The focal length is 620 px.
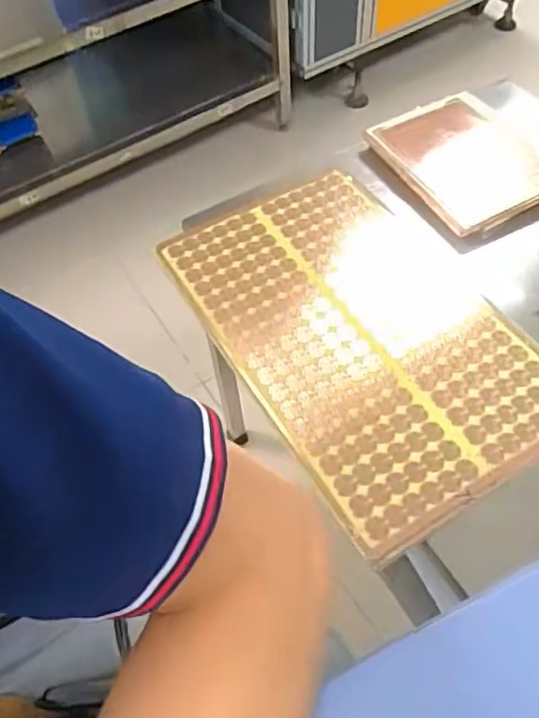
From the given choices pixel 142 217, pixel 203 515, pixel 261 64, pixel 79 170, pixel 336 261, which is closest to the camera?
pixel 203 515

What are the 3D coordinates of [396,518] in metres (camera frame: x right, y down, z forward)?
(0.122, 0.152, 0.601)

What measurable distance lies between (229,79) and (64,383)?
1810 mm

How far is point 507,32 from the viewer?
2.31m

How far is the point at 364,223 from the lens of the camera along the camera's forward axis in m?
0.82

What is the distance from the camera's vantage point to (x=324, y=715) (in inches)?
10.56

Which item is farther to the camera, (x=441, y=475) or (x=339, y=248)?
(x=339, y=248)

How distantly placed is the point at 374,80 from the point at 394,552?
2363mm

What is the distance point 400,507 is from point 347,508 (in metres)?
0.05

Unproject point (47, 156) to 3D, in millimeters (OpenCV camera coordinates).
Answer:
(-640, -586, 1767)

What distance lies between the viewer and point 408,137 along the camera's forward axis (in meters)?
0.92

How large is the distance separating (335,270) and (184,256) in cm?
19.7

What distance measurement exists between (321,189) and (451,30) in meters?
1.85

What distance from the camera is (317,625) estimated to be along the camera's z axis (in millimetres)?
255

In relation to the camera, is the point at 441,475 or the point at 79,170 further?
the point at 79,170

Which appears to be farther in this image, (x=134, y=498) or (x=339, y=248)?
(x=339, y=248)

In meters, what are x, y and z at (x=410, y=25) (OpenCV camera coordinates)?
(0.457, -1.084, 1.983)

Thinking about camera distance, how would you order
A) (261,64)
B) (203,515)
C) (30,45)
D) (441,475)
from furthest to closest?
1. (261,64)
2. (30,45)
3. (441,475)
4. (203,515)

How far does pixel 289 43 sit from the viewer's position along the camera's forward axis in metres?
1.86

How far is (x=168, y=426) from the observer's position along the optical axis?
21.7 centimetres

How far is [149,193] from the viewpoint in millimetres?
2259

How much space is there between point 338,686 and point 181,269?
60.0cm

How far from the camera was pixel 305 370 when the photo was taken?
69.8cm
